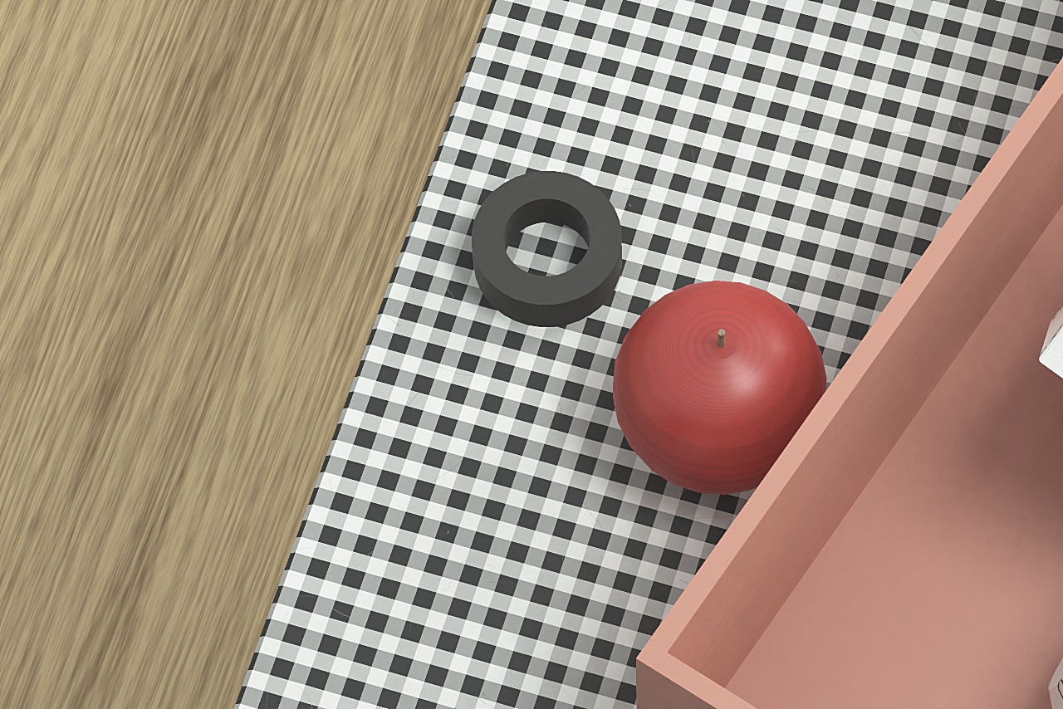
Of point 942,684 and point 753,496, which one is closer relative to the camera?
point 753,496

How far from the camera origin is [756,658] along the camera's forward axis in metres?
1.418

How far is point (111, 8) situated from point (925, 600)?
3.085 ft

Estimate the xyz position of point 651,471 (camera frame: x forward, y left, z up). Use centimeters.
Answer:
(145.3, -4.4, -4.2)

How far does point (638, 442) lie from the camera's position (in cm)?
141.4

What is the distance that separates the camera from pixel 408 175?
7.188 feet

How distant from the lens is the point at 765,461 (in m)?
1.405

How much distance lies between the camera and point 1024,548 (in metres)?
1.433

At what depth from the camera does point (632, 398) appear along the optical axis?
1.408 m

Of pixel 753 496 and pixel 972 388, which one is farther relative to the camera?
pixel 972 388

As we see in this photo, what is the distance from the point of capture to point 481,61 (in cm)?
152.8

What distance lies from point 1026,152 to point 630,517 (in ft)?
0.649

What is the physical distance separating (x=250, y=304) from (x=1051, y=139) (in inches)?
32.55

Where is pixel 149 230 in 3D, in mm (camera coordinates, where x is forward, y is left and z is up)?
(2181, 208, 68)

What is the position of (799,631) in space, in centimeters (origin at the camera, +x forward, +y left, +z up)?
(142.2, -9.5, -9.8)

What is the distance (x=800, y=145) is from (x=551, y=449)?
0.156 metres

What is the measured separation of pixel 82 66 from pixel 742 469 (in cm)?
90.5

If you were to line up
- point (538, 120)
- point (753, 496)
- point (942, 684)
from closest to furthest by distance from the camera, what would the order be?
point (753, 496), point (942, 684), point (538, 120)

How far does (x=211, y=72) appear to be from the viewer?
2222 mm

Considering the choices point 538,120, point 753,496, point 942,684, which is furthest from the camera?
point 538,120

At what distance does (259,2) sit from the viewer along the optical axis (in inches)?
88.19

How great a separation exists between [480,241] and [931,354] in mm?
174
